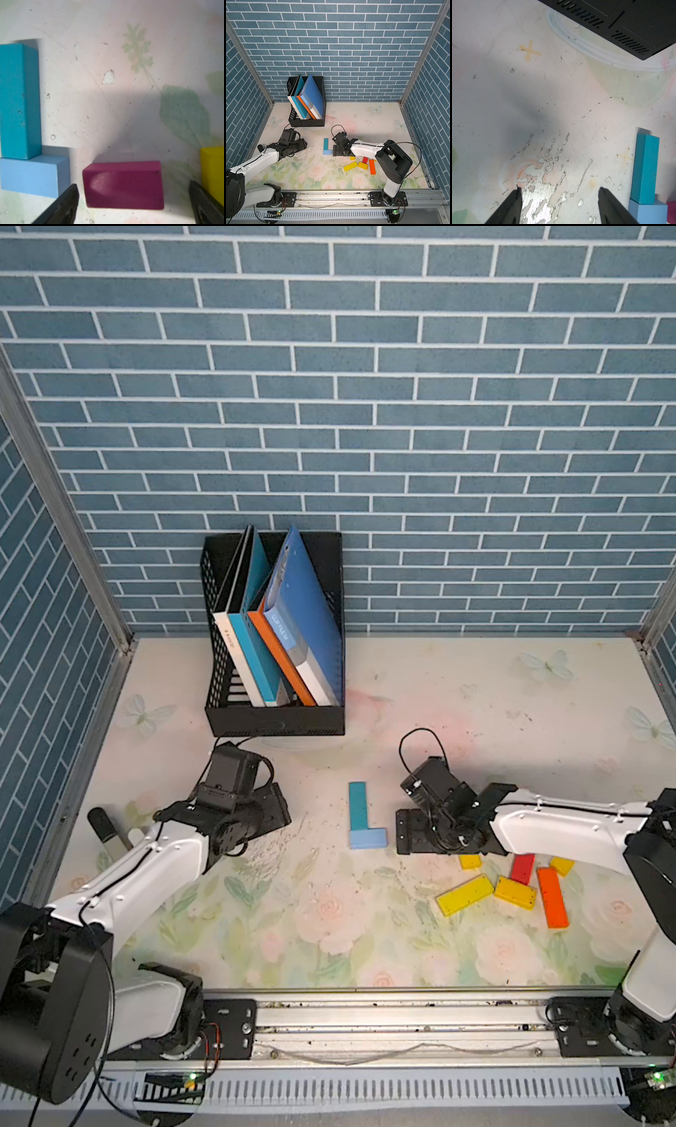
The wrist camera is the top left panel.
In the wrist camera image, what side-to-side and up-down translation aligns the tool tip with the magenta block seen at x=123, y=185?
left: 0.009m and up: 0.005m

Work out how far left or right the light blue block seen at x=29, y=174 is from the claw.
left: 0.088m

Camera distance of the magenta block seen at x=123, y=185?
0.090m

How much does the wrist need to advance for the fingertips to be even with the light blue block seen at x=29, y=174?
0.010m

